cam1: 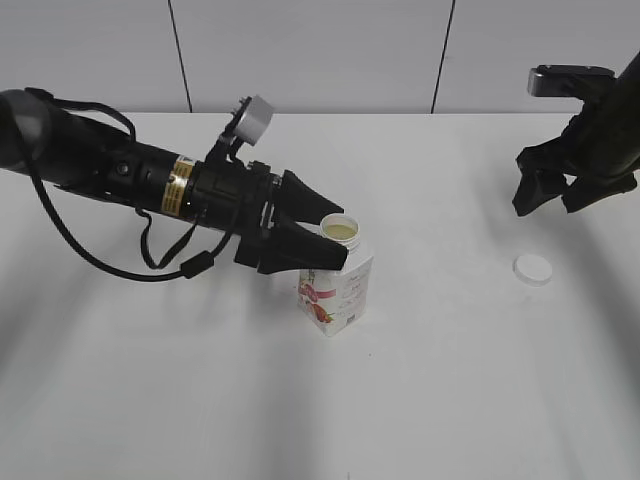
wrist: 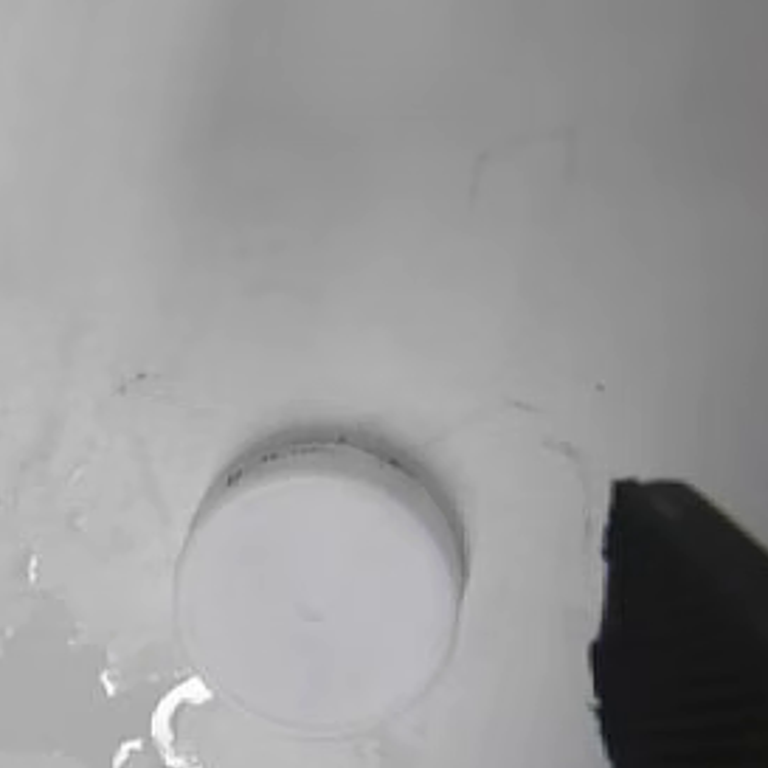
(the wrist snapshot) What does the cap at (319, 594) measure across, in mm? 37 mm.
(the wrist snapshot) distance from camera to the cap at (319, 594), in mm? 179 mm.
